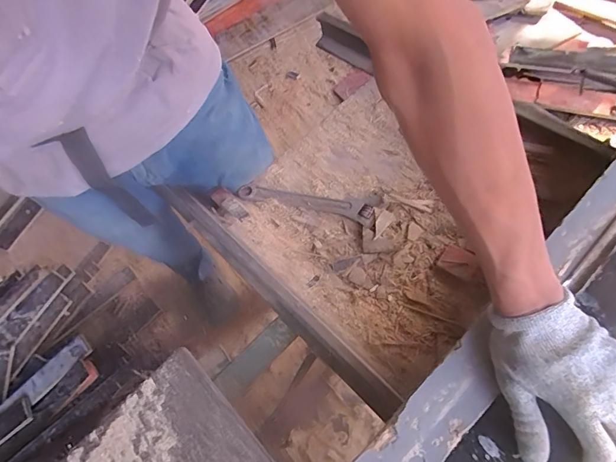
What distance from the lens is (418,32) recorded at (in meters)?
0.250

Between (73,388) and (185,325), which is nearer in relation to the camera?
(73,388)

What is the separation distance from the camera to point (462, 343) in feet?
1.393

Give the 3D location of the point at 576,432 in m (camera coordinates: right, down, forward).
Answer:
(0.229, 0.172, 0.355)

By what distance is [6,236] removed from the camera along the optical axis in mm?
1698

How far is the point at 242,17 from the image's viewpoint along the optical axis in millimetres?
2050

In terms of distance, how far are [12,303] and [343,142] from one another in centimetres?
132.3

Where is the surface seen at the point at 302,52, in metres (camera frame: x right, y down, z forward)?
(-0.026, -0.829, 1.926)

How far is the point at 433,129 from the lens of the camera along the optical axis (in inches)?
11.68

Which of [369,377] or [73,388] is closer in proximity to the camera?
[369,377]

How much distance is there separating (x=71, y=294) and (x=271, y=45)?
1.382 meters

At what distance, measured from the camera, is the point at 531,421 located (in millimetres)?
362

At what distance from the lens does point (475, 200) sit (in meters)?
0.320

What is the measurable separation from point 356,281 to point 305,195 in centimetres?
19.1

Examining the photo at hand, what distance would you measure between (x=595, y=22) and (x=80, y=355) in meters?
2.077

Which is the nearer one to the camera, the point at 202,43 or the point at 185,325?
the point at 202,43

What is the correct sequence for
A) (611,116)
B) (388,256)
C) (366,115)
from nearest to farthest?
(388,256) < (366,115) < (611,116)

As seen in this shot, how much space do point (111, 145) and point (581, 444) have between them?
569mm

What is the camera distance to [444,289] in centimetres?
58.0

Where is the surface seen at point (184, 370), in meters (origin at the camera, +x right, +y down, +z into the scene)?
(-0.157, 0.177, 0.529)

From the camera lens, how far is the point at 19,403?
1.141 m

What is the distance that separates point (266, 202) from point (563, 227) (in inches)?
17.28

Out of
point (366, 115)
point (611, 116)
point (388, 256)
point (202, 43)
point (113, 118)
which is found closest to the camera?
point (113, 118)
